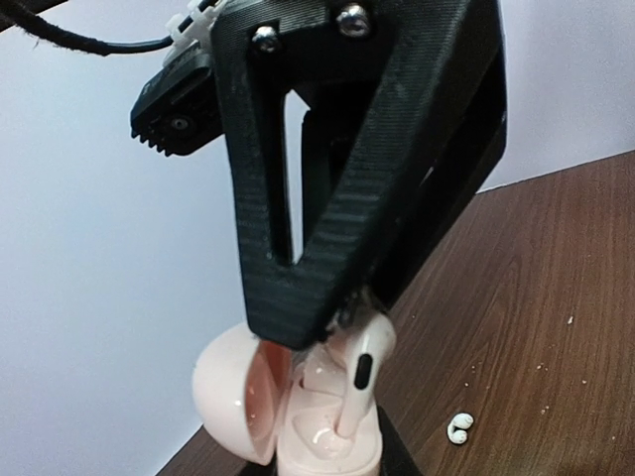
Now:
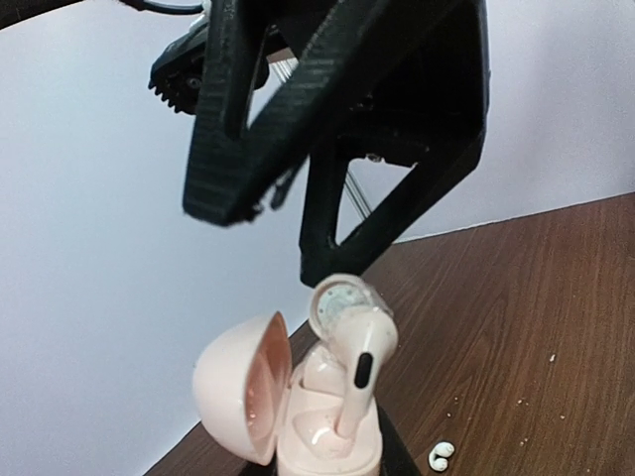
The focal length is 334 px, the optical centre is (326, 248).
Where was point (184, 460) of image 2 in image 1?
[202, 447]
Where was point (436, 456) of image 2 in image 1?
[454, 428]
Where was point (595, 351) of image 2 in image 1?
[614, 311]
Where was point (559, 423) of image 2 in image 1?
[580, 388]
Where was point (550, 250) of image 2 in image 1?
[561, 211]
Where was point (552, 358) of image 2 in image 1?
[570, 320]
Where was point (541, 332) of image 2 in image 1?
[557, 294]
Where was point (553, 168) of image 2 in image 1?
[559, 128]
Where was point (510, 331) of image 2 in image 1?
[525, 295]
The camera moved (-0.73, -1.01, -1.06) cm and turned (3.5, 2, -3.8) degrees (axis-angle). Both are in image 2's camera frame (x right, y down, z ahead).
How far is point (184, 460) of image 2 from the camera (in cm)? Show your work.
Same point in image 1: (202, 447)
Lens distortion: too large to triangulate
Estimated depth ≈ 44.0 cm
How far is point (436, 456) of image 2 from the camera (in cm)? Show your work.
Same point in image 1: (454, 428)
Lens distortion: too large to triangulate
Estimated depth ≈ 25.8 cm
